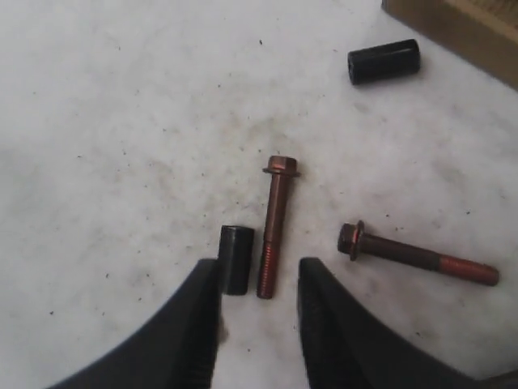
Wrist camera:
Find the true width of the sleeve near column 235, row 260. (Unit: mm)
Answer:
18 millimeters
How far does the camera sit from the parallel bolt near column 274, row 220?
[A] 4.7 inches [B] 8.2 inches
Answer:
B
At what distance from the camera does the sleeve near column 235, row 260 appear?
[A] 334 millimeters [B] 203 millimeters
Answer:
B
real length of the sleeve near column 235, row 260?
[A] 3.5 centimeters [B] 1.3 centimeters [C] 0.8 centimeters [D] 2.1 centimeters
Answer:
A
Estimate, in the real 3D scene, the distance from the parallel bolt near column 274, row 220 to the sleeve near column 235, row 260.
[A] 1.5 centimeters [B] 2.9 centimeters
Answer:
B
